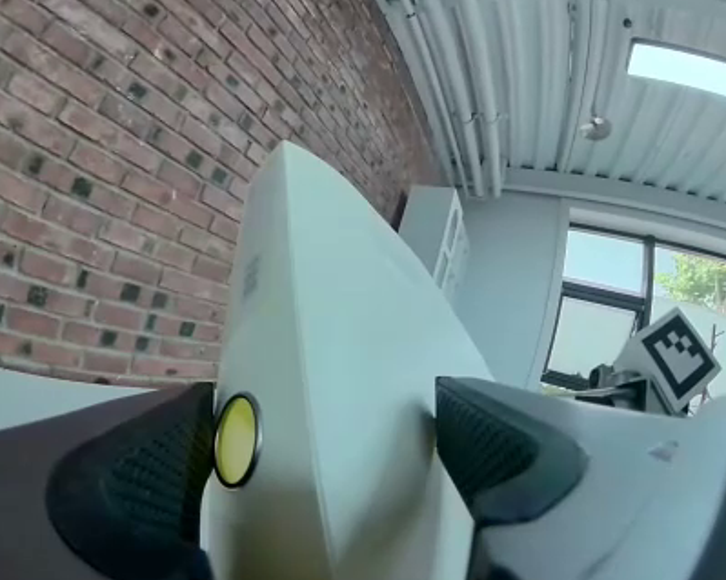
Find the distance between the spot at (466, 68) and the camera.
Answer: 128.5 centimetres.
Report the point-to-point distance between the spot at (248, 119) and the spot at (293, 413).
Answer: 80.7 centimetres.
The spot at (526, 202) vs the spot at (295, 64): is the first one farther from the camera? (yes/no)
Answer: Yes.
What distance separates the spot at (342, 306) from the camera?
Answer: 10.0 centimetres.
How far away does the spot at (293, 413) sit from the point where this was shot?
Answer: 6.9 centimetres.
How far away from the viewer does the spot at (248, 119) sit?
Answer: 62.8 centimetres.
